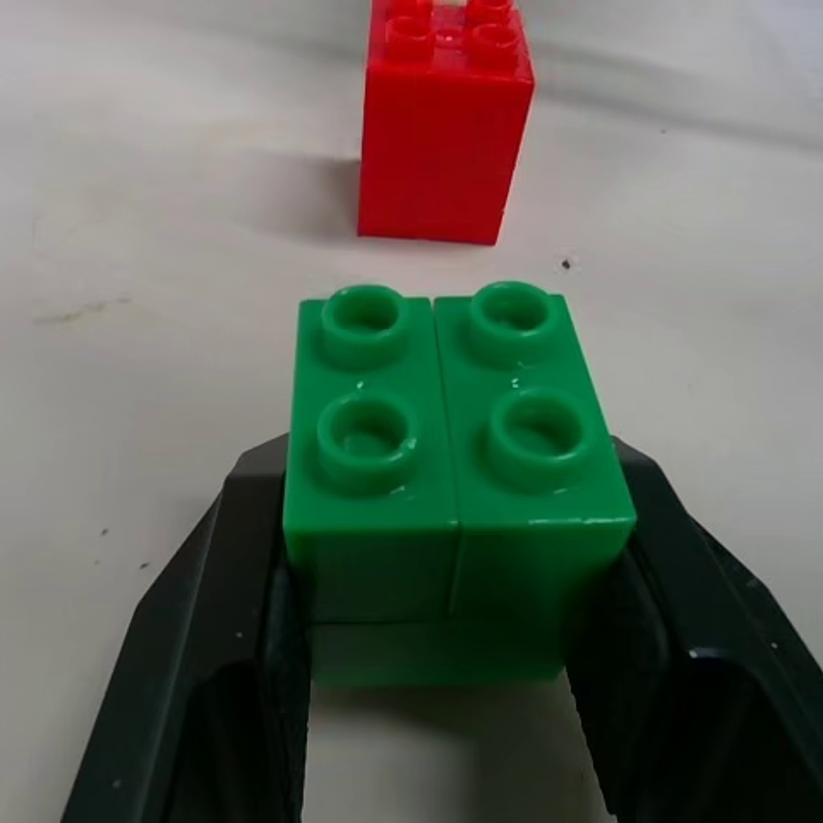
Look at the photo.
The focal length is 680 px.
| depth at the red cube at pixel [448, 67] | 4.8 in |
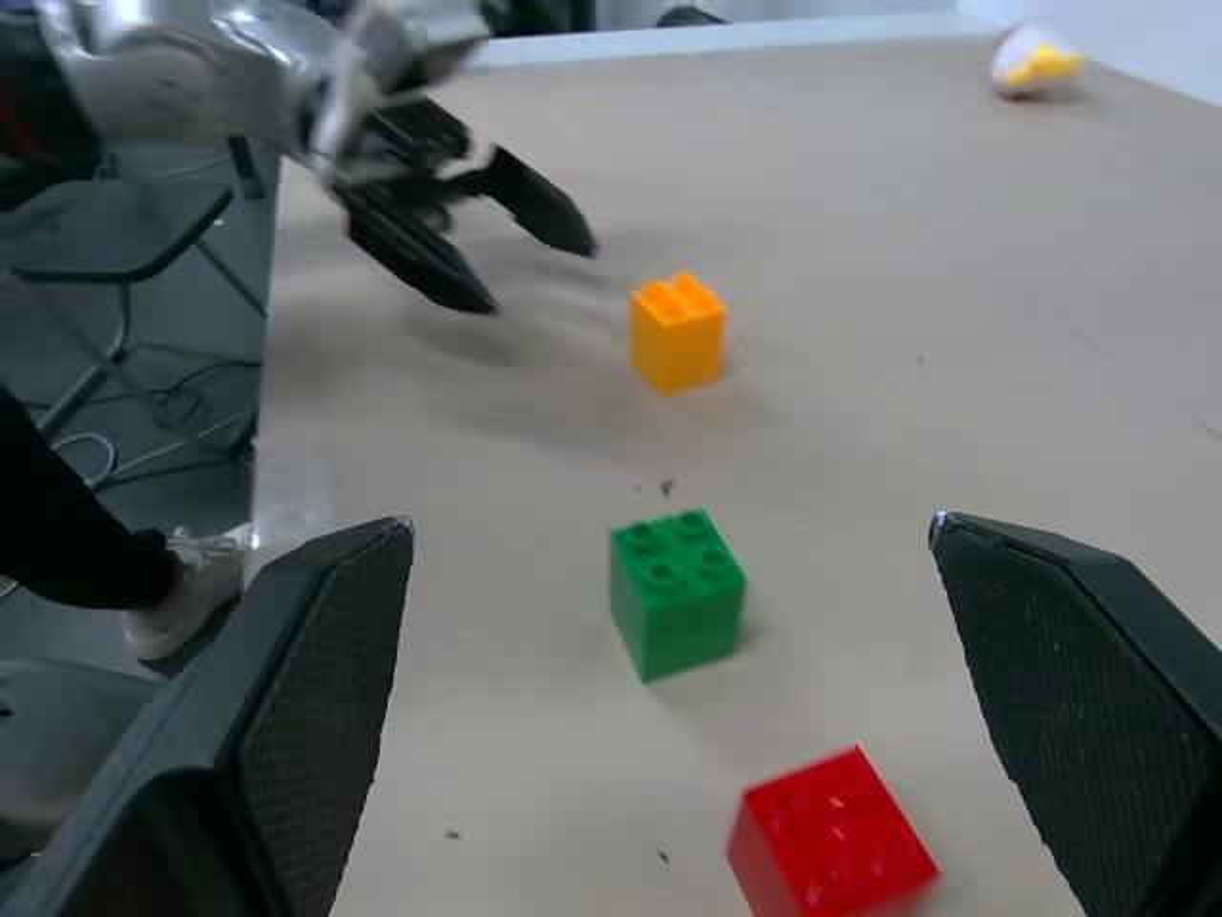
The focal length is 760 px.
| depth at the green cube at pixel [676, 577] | 8.0 in |
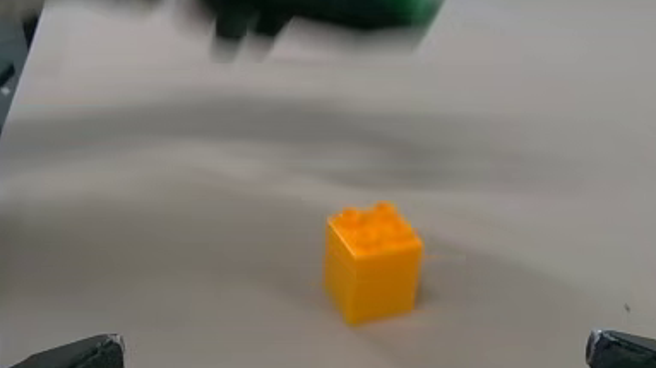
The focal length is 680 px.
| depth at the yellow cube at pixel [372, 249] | 10.5 in |
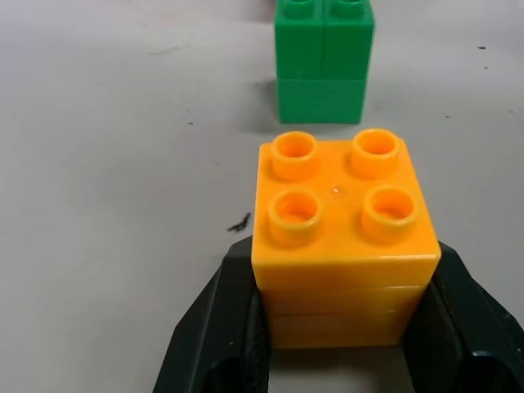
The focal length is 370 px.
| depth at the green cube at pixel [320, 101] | 5.1 in |
